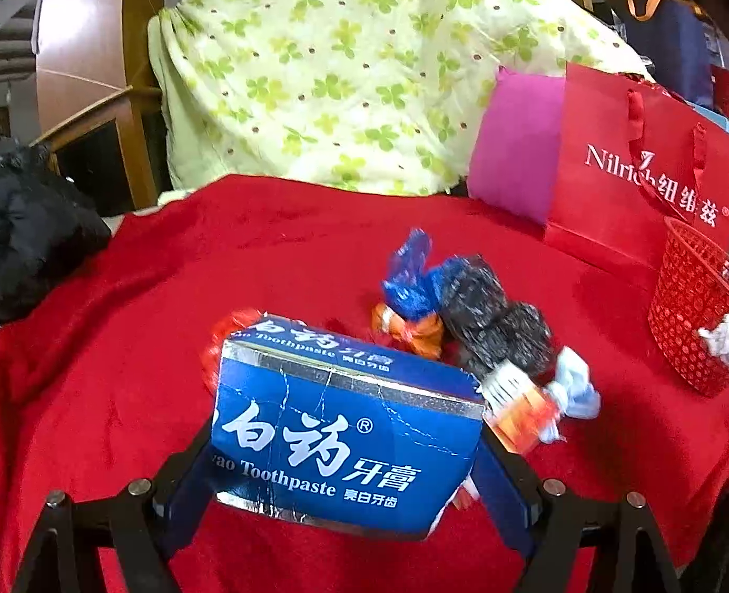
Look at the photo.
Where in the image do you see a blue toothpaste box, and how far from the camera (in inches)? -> 344,435, 4in
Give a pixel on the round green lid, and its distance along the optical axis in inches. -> no round green lid visible
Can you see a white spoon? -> no
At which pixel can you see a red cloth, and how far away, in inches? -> 80,394, 10in
